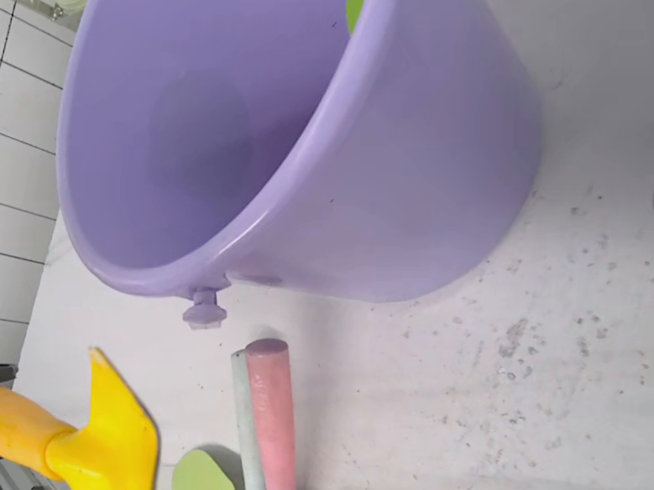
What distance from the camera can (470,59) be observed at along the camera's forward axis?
0.23 m

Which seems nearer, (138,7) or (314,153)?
(314,153)

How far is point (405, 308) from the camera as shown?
35.0cm

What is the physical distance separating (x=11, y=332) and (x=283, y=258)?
0.64 m

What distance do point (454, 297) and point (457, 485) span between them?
0.302ft

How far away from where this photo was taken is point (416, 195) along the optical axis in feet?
0.78

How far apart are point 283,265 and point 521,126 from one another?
13.8cm

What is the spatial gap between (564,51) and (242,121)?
179mm

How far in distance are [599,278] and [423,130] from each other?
13.2 cm

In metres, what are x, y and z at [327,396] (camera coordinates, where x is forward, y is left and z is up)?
(0.367, 0.003, -0.091)

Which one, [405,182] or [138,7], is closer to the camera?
[405,182]

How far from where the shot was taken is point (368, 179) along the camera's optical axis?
0.665 feet

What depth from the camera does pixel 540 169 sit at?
1.063 feet

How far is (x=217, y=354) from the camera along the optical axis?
438 mm

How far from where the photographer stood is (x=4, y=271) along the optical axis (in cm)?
67.1

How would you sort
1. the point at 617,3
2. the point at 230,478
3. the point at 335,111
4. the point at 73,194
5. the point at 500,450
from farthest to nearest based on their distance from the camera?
the point at 230,478 > the point at 617,3 > the point at 500,450 > the point at 73,194 > the point at 335,111

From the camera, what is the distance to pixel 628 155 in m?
0.30

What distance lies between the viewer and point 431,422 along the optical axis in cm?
32.4

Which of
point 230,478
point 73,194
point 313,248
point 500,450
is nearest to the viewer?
point 313,248

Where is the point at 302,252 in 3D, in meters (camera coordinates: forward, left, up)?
(0.213, 0.011, -0.003)

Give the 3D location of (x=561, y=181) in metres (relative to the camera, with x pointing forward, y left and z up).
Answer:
(0.317, -0.110, 0.028)

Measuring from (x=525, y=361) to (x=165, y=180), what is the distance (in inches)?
8.30

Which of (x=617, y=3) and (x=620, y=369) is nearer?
(x=620, y=369)
